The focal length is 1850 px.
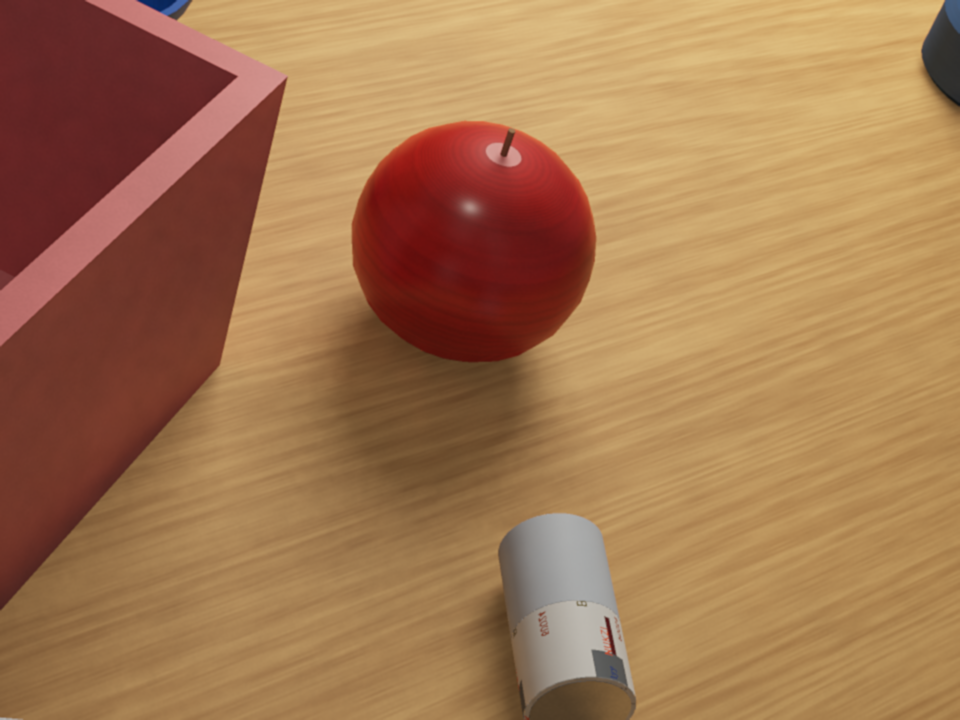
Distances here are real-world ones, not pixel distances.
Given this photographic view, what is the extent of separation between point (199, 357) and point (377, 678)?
0.12 m

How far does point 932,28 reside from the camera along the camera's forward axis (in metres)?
0.88

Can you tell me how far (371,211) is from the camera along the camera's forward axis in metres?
0.61

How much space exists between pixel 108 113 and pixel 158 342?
2.89 inches

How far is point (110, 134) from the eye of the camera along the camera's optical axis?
0.56m

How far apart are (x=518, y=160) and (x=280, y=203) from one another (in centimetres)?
11.5

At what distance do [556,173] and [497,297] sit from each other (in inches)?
1.92

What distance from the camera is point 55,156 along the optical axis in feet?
1.90

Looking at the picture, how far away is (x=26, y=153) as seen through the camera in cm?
58.3

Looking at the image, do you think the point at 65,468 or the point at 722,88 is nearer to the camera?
the point at 65,468

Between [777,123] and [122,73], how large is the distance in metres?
0.36

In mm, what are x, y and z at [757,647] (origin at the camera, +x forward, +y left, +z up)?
(591, -88, -92)

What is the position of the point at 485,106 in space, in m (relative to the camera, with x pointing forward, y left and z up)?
(0.765, -0.002, 0.105)

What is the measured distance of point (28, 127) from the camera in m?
0.58

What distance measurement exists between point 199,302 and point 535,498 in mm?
131

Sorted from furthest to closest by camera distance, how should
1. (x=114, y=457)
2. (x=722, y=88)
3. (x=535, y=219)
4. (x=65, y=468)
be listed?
(x=722, y=88) → (x=535, y=219) → (x=114, y=457) → (x=65, y=468)

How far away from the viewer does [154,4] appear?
0.73m

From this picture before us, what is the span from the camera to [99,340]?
495mm

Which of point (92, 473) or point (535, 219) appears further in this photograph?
point (535, 219)

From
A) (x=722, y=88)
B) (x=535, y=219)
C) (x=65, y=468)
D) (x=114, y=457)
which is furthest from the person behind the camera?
(x=722, y=88)

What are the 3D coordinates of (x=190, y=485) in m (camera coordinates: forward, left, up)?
(0.577, 0.090, -0.039)

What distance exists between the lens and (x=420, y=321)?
0.61 m
